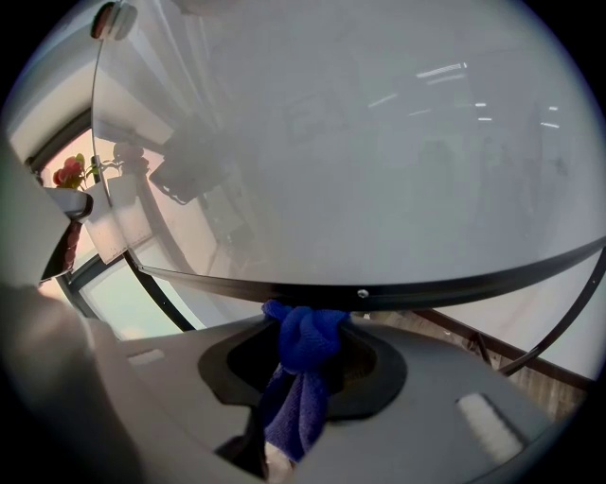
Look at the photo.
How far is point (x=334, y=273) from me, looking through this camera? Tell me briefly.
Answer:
The camera's distance to point (x=334, y=273) comes out to 9.2 centimeters.
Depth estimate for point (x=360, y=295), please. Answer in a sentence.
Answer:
Seen from the camera, point (x=360, y=295) lies at a depth of 8.8 centimeters.
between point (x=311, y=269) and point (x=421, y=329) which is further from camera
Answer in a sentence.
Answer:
In terms of distance to the camera, between point (x=311, y=269) and point (x=421, y=329) the larger belongs to point (x=421, y=329).
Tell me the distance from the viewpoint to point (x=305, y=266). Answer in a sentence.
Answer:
Seen from the camera, point (x=305, y=266) lies at a depth of 9.8 centimeters.
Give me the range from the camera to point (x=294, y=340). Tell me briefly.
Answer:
The distance between the lens and point (x=294, y=340) is 7.8 centimeters.
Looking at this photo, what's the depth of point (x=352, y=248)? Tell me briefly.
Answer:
The camera's distance to point (x=352, y=248) comes out to 8.9 centimeters.
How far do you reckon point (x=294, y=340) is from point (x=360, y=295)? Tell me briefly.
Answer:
As the crow flies, point (x=294, y=340) to point (x=360, y=295) is 5.1 centimeters.
